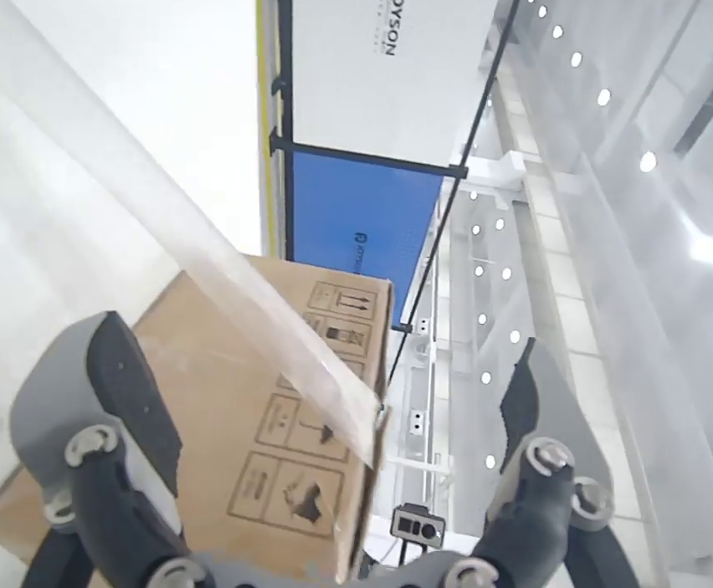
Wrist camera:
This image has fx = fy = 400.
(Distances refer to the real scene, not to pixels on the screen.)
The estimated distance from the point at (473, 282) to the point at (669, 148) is 4.68 meters.
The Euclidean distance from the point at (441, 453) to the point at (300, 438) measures 9.34 meters.
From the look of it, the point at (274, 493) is 0.18 meters from the camera.
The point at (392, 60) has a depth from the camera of 2.01 meters.
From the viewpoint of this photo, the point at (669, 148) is 6.34 meters away.
